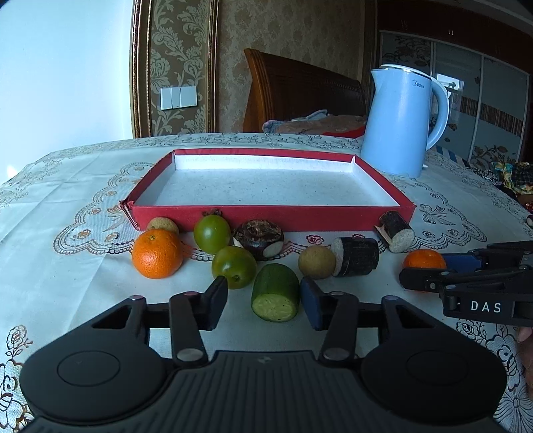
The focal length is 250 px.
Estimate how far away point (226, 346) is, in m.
0.144
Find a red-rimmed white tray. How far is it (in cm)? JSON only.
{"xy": [298, 190], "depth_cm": 34.5}
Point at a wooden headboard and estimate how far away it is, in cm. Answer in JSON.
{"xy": [287, 89], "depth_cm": 132.5}
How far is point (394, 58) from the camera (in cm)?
266.5
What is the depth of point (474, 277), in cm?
11.3
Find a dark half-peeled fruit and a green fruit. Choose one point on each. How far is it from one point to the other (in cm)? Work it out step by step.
Dark half-peeled fruit: pixel (260, 236), depth ~ 21.4 cm
Green fruit: pixel (212, 230), depth ~ 21.1 cm
Offset in the image plane ~ 4.1 cm
Depth offset = 21.4 - 21.1 = 0.3 cm
Total distance = sqrt(offset in the image plane**2 + depth offset**2) = sqrt(4.1**2 + 0.3**2) = 4.1 cm
